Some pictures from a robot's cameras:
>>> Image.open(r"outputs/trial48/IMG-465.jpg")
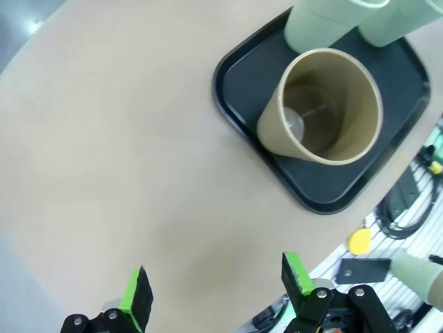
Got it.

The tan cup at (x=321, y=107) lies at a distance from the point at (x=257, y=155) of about 11 centimeters.
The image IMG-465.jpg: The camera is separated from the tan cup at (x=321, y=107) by 31 centimeters.
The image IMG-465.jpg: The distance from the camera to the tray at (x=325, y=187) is 33 centimeters.
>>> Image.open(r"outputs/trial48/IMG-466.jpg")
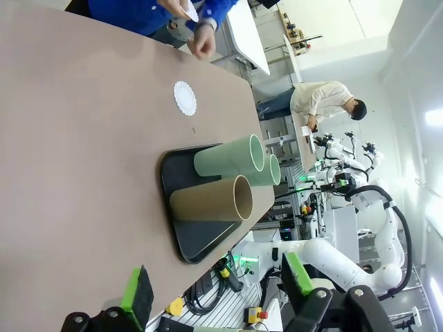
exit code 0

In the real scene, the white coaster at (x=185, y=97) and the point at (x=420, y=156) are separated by 420 centimeters, point to point.
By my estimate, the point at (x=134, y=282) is 11 centimeters from the camera.
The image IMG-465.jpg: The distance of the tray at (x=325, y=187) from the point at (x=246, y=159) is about 12 centimeters.
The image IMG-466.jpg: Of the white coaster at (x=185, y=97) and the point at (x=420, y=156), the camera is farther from the point at (x=420, y=156).
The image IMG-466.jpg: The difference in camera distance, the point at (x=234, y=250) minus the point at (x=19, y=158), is 76 centimeters.
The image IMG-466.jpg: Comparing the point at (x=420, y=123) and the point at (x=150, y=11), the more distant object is the point at (x=420, y=123).
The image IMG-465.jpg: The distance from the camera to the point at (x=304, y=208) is 33 centimeters.
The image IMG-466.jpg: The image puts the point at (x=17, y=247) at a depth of 24 centimeters.
